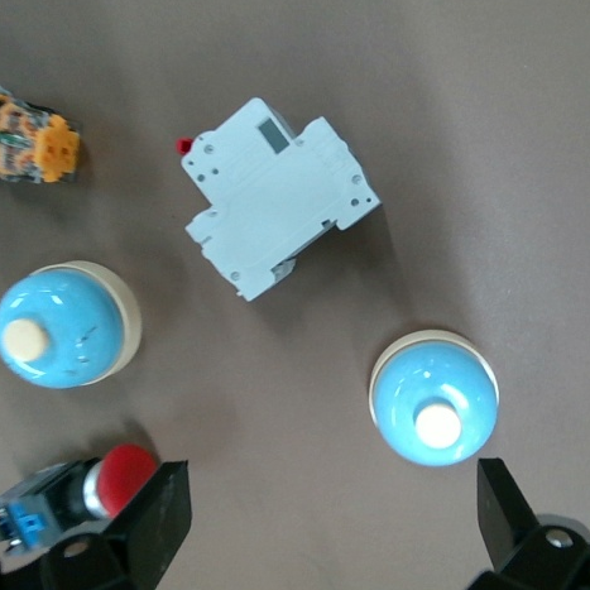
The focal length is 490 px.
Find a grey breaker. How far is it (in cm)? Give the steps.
Position in the image: (281, 195)
Opposite edges: (196, 241), (336, 134)
Size in the image = √((336 - 196)² + (241 - 134)²) = 176 px
True size ≈ 7.6 cm
Depth = focal length × true size / size in the image = 490 × 7.6 / 176 = 21.2 cm
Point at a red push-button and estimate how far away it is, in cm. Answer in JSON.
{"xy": [102, 484], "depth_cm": 23.5}
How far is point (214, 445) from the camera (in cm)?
26.5
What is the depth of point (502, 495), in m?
0.124
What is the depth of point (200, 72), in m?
0.234
